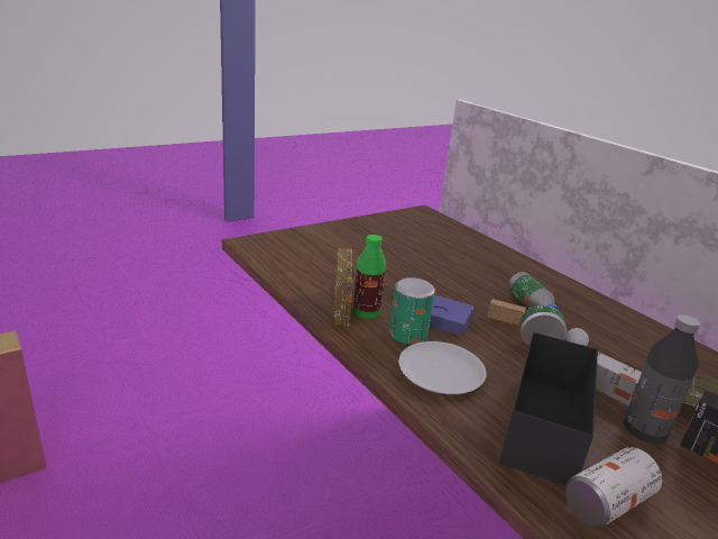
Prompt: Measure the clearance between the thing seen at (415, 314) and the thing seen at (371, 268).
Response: roughly 4.9 cm

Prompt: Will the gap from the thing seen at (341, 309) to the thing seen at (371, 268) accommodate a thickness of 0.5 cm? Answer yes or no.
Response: yes

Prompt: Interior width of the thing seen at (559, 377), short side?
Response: roughly 10.3 cm

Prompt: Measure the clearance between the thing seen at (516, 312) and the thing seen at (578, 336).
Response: roughly 9.0 cm

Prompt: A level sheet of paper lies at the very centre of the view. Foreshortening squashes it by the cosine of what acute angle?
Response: roughly 64 degrees

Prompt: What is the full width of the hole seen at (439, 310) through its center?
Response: roughly 3.7 cm

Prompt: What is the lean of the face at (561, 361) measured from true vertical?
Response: roughly 0 degrees

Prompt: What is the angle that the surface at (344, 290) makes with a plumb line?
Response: roughly 0 degrees

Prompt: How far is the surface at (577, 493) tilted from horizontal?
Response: roughly 90 degrees

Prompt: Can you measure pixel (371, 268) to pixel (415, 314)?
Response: roughly 13.0 cm

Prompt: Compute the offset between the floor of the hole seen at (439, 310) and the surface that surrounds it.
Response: roughly 0.3 cm

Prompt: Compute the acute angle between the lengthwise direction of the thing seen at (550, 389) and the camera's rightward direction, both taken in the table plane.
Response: roughly 68 degrees

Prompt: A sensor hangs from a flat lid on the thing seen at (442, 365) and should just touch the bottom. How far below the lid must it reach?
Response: roughly 0.9 cm

